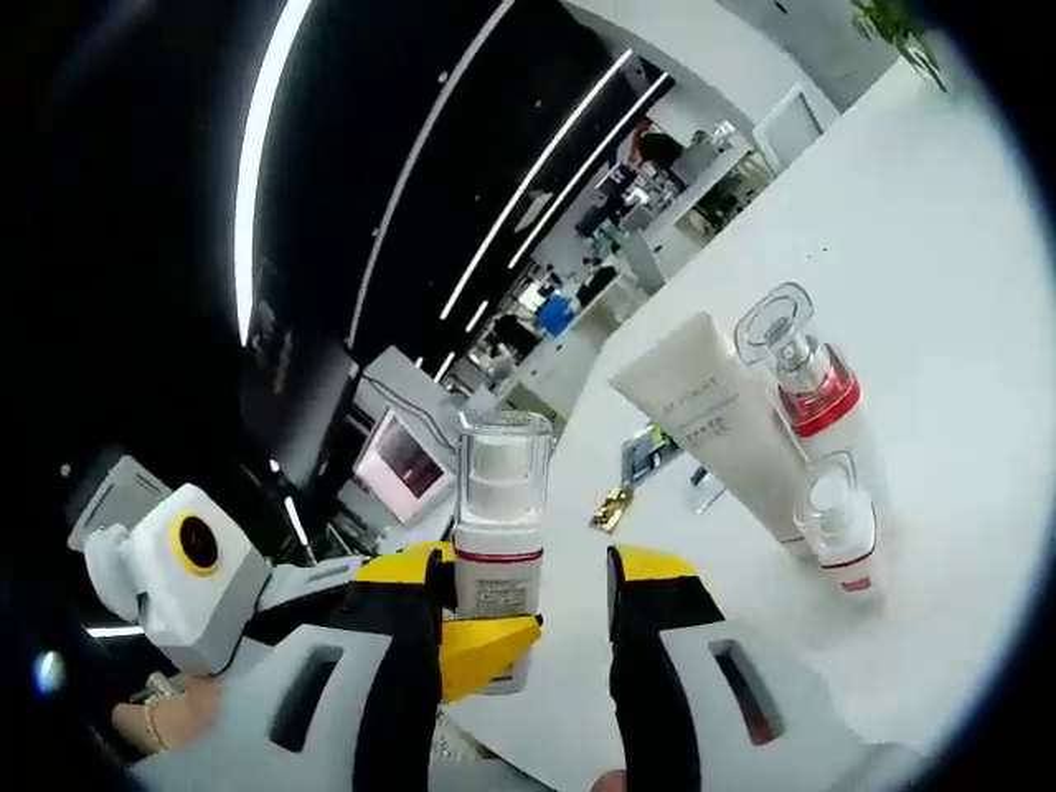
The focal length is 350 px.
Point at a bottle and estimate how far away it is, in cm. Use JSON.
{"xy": [504, 446], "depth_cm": 9.4}
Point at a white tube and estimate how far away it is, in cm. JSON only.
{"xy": [690, 383], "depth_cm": 13.6}
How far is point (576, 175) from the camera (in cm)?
485.5
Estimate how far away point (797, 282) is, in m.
0.352
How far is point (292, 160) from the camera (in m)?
1.478
